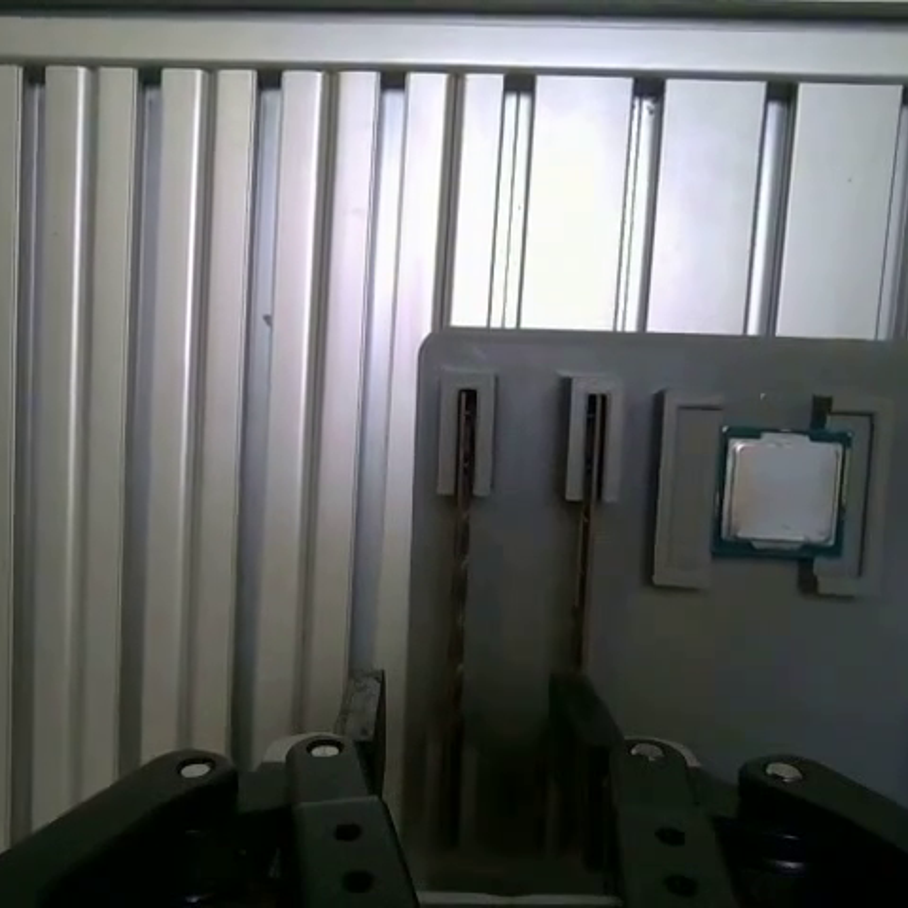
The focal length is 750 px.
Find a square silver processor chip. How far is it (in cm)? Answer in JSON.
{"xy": [780, 496], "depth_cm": 21.2}
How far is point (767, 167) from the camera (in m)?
0.224
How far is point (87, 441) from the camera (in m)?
0.249
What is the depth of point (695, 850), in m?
0.083
